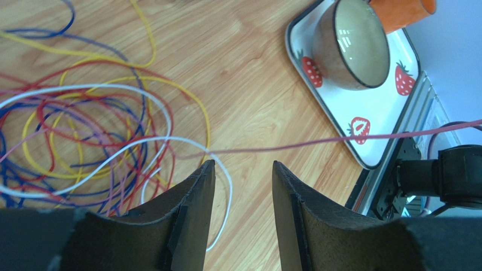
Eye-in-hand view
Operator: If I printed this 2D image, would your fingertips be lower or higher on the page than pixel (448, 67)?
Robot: lower
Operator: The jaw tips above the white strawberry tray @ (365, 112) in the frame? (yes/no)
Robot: no
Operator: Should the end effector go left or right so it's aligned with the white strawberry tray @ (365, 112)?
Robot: right
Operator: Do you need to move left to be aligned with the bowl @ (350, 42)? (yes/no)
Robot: no
